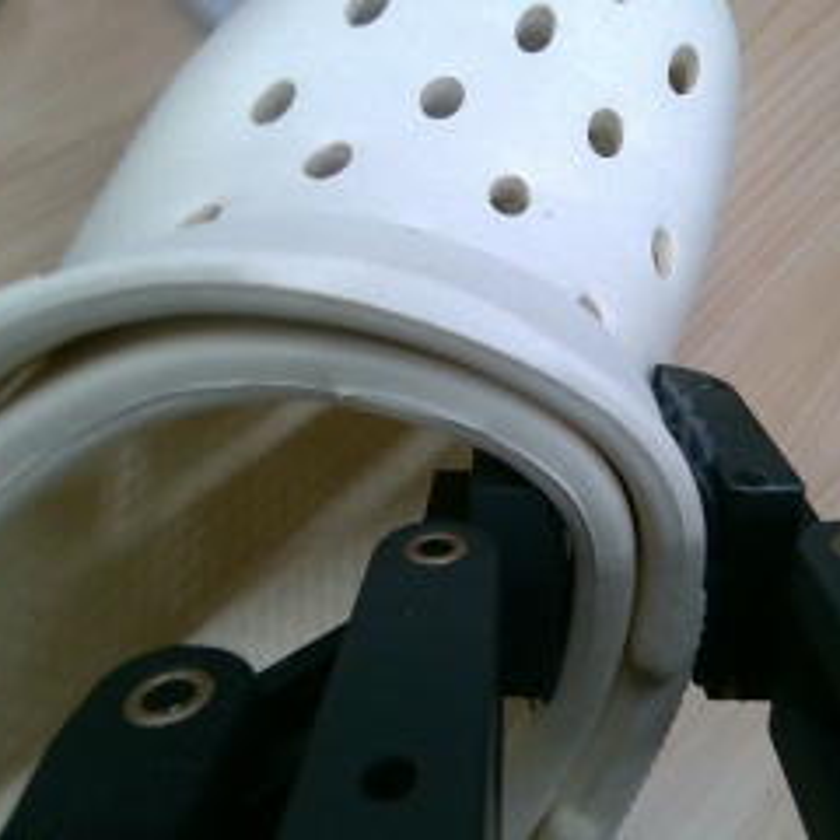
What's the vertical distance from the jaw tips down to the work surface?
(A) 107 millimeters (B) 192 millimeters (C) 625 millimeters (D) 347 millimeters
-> A
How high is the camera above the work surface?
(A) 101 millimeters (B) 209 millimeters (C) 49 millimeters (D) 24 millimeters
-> B
